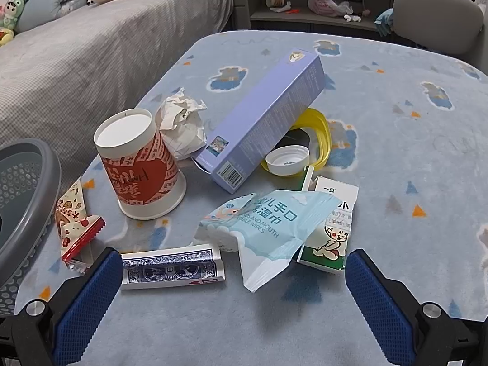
| the small carton @ 253,128 width (real) | 5 cm. |
| estimated depth of the small carton @ 253,128 | 23 cm. |
| the red paper cup distance to camera | 22 cm. |
